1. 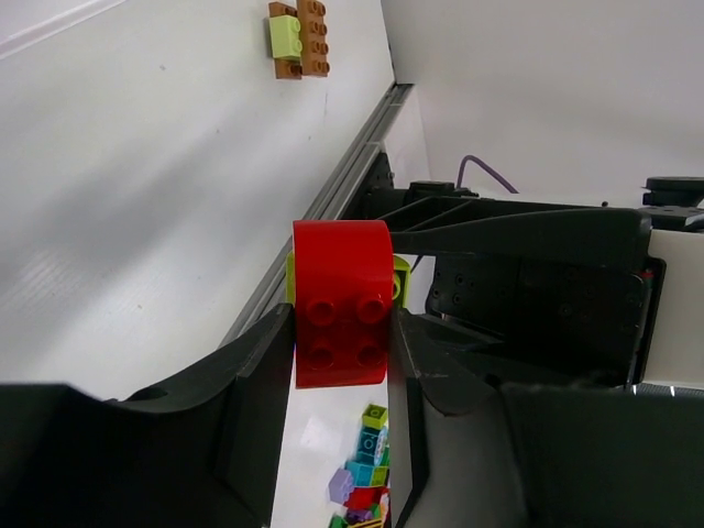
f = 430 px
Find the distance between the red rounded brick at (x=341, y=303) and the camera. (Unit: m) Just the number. 0.139
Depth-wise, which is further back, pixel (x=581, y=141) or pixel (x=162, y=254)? pixel (x=581, y=141)
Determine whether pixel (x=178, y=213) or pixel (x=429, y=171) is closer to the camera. pixel (x=178, y=213)
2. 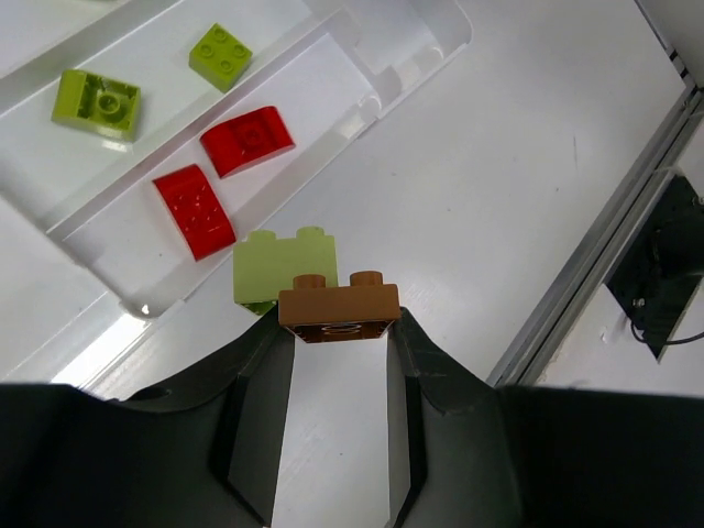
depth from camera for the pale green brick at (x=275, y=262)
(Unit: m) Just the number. 0.132
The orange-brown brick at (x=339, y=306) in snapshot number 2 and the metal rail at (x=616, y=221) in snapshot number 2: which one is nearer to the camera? orange-brown brick
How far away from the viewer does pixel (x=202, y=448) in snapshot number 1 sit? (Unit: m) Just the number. 0.062
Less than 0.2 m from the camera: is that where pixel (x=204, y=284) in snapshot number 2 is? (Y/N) N
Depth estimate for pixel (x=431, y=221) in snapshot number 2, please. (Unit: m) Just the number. 0.388
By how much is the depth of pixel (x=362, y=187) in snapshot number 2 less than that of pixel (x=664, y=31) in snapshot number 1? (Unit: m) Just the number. 0.207
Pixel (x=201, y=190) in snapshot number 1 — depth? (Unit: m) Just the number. 0.330
